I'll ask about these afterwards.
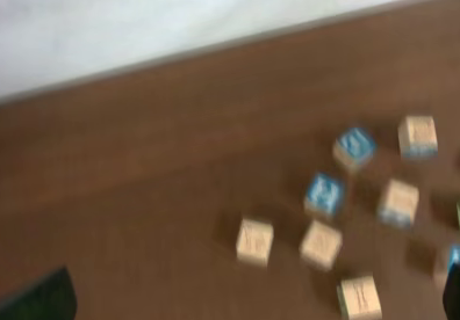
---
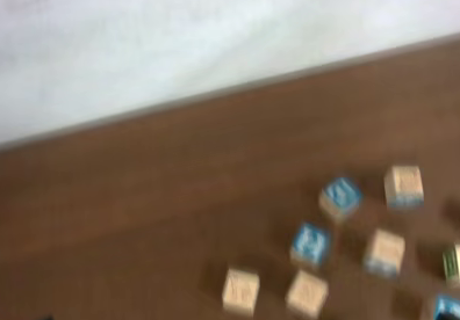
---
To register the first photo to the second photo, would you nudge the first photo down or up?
Down
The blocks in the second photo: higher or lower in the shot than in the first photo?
Lower
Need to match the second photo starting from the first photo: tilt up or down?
Up
